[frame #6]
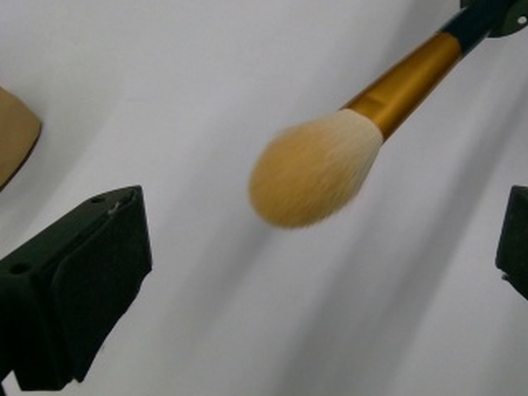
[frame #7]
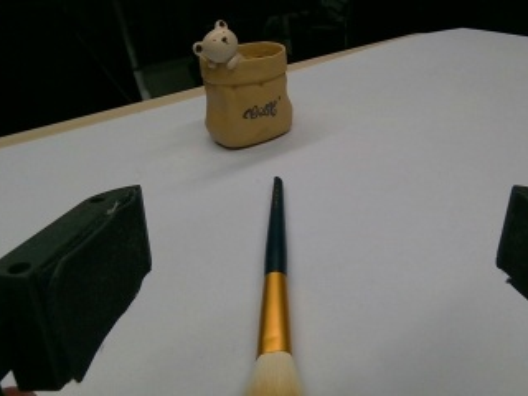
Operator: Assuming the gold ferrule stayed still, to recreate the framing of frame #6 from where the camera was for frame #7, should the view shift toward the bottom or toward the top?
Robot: Toward the bottom
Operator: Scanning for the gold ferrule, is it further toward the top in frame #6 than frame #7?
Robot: Yes
